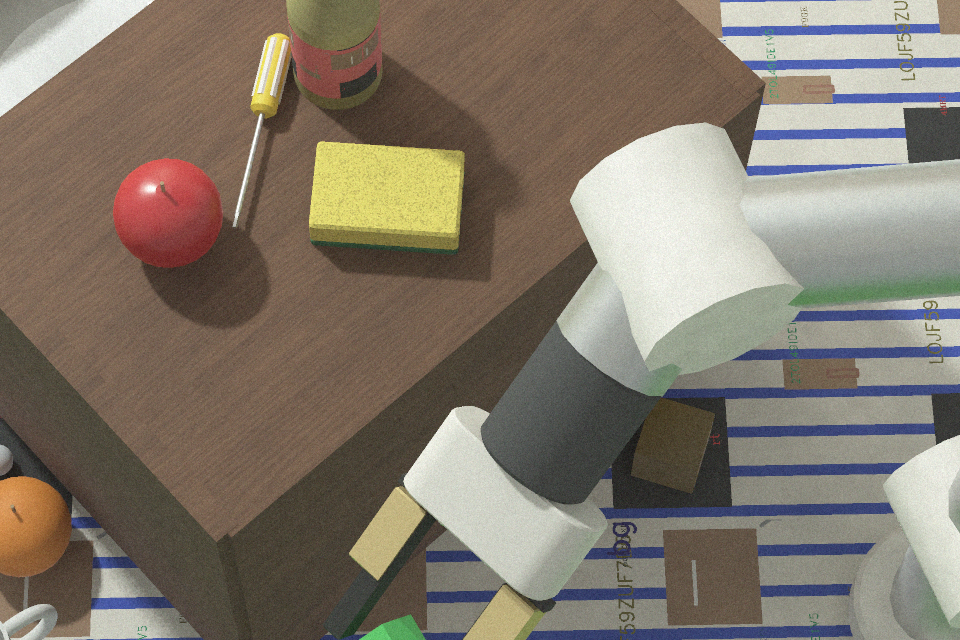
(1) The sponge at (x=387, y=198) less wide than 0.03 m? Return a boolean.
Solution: false
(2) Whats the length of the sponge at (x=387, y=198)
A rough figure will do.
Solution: Maybe 0.1 m.
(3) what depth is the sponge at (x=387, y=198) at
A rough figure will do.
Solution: 1.7 m, roughly.
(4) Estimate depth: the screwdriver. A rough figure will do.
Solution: Depth: 1.7 m.
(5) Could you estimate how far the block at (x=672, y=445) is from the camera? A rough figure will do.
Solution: Maybe 1.9 m.
